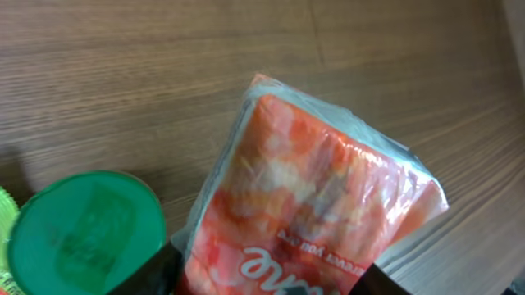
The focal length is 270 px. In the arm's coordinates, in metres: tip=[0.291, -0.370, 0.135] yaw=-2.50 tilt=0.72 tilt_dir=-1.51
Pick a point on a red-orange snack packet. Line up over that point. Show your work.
Red-orange snack packet: at (317, 192)
Spot straight below the gripper: (186, 207)
Offset right in the picture ≈ -0.003 m
Offset up in the picture ≈ 0.019 m
Picture right, in the arm's axes = (cos(yaw), sin(yaw)) = (cos(-2.50), sin(-2.50)) = (-0.801, -0.598)
Picture up, in the arm's axes = (-sin(yaw), cos(yaw)) = (0.598, -0.801)
Move = offset right × picture right + offset up × picture up = -0.003 × (-0.801, -0.598) + 0.019 × (0.598, -0.801) = (0.014, -0.013) m
Goal = tip + move = (0.291, -0.370) + (0.014, -0.013) = (0.305, -0.383) m
Length of the move = √(0.014² + (-0.013)²) = 0.019 m
Lined up before moving (within 0.02 m)? 0.019 < 0.02, so yes
